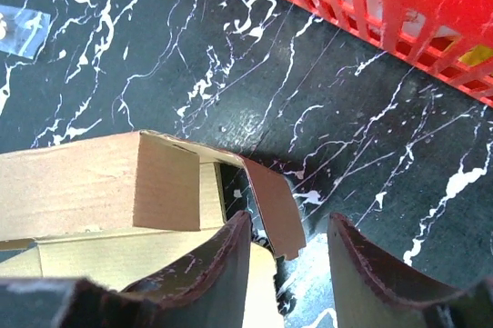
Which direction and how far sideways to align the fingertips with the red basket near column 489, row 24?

7.2 centimeters right

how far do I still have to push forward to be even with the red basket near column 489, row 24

4.2 centimeters

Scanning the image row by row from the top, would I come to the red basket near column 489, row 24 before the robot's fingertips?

yes

